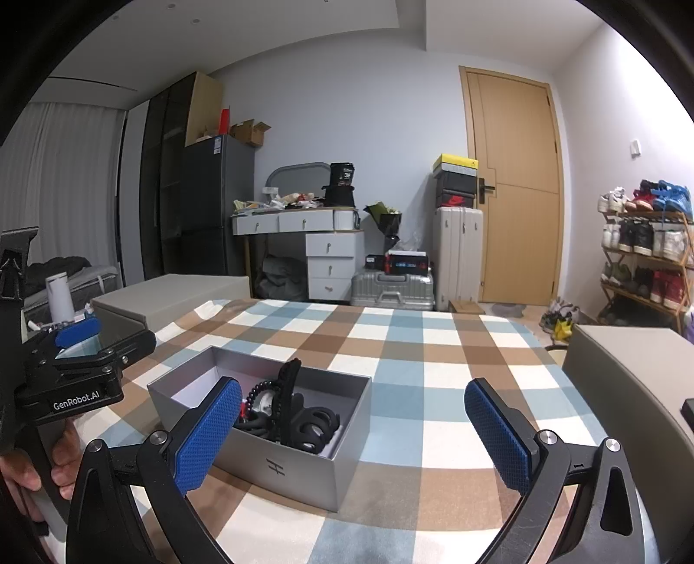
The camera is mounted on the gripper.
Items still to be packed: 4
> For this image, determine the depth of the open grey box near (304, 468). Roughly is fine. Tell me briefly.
Estimated at 0.14 metres.
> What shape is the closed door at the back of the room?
A tall rectangle
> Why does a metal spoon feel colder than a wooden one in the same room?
Metal conducts heat away from your hand faster than wood does.
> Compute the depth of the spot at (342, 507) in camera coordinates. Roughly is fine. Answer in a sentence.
I'd say 0.15 metres.
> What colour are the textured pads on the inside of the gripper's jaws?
Blue
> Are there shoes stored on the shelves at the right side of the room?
Yes, several pairs of shoes are on the shelves there.
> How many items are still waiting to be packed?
There are 4 items still to be packed.
